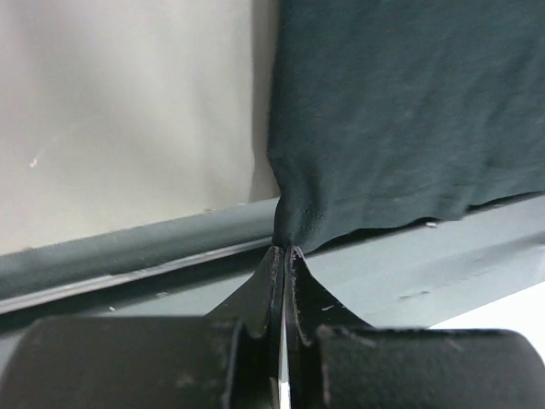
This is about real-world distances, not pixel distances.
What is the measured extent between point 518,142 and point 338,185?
107mm

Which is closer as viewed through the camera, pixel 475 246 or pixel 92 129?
pixel 92 129

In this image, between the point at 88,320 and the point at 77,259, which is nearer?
the point at 88,320

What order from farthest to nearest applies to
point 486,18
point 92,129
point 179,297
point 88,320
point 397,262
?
point 397,262 → point 179,297 → point 486,18 → point 92,129 → point 88,320

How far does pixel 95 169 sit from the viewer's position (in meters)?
0.118

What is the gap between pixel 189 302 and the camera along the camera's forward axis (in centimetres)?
16.9

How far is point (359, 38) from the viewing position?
4.84 inches

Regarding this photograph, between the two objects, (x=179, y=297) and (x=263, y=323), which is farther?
(x=179, y=297)

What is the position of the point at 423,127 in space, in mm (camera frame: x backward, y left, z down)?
(-157, -67, -34)

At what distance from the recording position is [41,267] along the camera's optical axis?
13.6cm

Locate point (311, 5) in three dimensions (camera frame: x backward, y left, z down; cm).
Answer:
(-11.0, -1.2, -6.1)

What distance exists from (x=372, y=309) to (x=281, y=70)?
0.173m

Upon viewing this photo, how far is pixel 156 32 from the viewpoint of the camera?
101 mm

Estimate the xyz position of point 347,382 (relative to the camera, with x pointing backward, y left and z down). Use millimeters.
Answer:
(-30, -6, 15)

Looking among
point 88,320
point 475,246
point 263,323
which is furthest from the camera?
point 475,246

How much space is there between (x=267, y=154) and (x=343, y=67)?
42 mm

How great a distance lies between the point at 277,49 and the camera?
11.5cm

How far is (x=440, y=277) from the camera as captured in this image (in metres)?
0.243

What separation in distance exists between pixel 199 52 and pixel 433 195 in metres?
0.141

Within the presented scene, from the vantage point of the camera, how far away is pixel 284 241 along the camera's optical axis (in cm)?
16.1

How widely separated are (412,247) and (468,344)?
19.2 centimetres

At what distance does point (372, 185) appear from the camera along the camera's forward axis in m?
0.168

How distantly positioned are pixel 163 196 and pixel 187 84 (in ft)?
0.139
